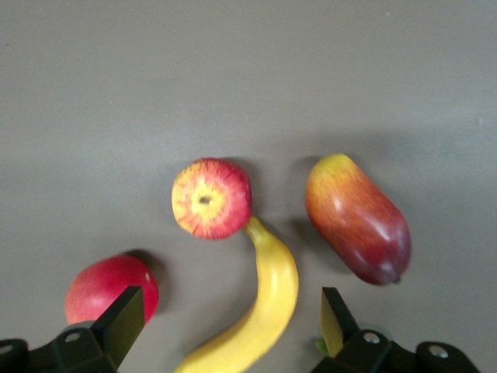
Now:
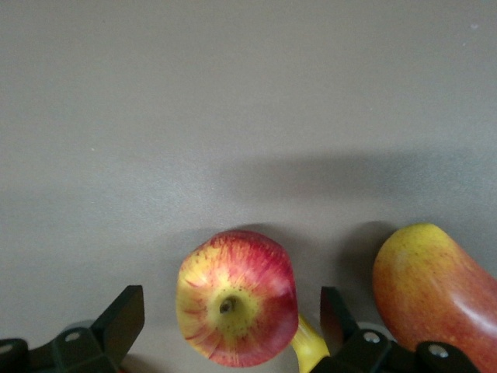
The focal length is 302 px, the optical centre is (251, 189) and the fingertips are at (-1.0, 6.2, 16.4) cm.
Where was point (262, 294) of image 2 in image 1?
[225, 192]
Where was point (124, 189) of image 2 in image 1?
[134, 132]
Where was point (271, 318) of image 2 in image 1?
[231, 207]
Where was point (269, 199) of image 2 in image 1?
[239, 139]
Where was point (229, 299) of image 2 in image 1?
[205, 195]
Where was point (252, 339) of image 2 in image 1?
[219, 220]
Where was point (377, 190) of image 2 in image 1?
[314, 134]
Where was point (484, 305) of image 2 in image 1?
[364, 201]
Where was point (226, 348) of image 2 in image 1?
[203, 225]
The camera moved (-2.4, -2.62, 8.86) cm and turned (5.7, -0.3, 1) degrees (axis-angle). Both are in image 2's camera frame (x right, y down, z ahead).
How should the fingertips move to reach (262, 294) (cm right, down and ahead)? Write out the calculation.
In image 1: (225, 192)
Lens distortion: small
With the camera's turn undone = (225, 192) rotated by (-5.7, 0.3, -1) degrees = (227, 223)
Parallax in y = 223 - 294 = -71 px
Pixels from centre = 223 - 189 = 34 px
Depth = (focal length × move down - pixels from centre × move ahead) / parallax = (302 × (-2.62) - 34 × 8.86) / (-71) = (-791.24 - 301.24) / (-71) = -1092.48 / (-71) = 15.4 cm
Right of the camera = (x - centre x) × depth / focal length = (262 - 251) × 15.4 / 302 = 0.6 cm
Down from the camera = (y - centre y) × depth / focal length = (294 - 189) × 15.4 / 302 = 5.4 cm
From the fingertips = (right, down, depth) - fingertips = (0.6, 5.4, 15.4) - (-1.0, 6.2, 16.4) = (1.6, -0.8, -1.0) cm
Between the fingers? yes
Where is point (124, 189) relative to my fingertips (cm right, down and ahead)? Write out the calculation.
In image 1: (134, 132)
Lens distortion: small, but the shift is too small to rely on once the turn is undone
Estimated depth ≈ 22.0 cm
Right of the camera = (x - centre x) × depth / focal length = (124 - 251) × 22.0 / 302 = -9.3 cm
Down from the camera = (y - centre y) × depth / focal length = (189 - 189) × 22.0 / 302 = 0.0 cm
From the fingertips = (right, down, depth) - fingertips = (-9.3, 0.0, 22.0) - (-1.0, 6.2, 16.4) = (-8.3, -6.2, 5.6) cm
Between the fingers? no
